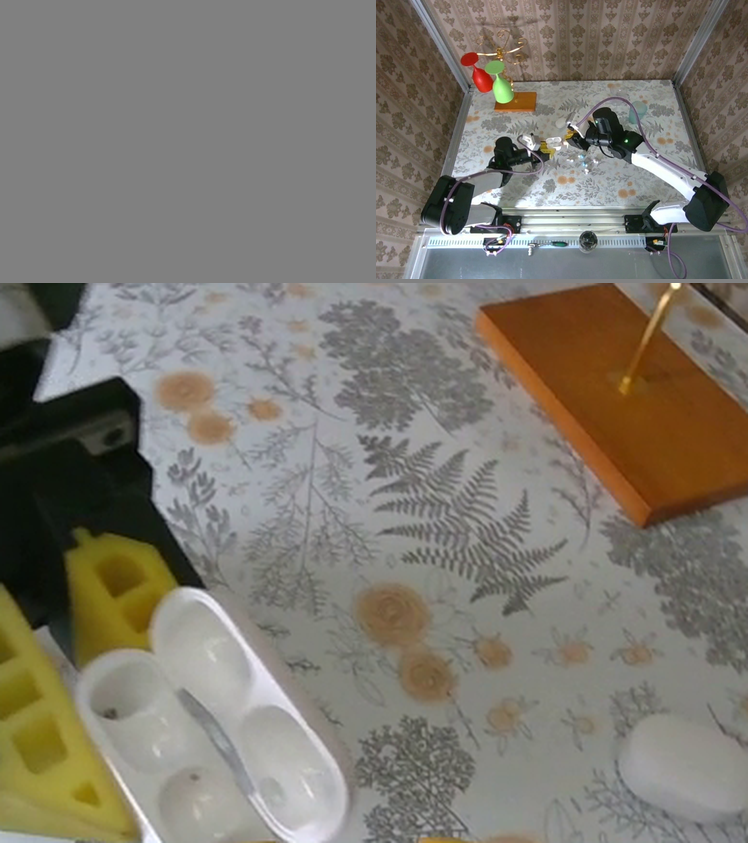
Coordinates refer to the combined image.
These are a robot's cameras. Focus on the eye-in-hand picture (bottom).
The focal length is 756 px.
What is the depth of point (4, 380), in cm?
13.3
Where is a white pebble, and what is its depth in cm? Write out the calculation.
Pixel: (689, 766)
Opposite edges: (667, 812), (710, 727)
Span in the image = √((710 - 667)² + (812 - 727)²) = 95 px
Real span ≈ 4.5 cm
Distance = focal length · real span / span in the image = 756 · 4.5 / 95 = 35.8 cm
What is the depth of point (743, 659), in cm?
40.6
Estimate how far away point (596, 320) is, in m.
0.551
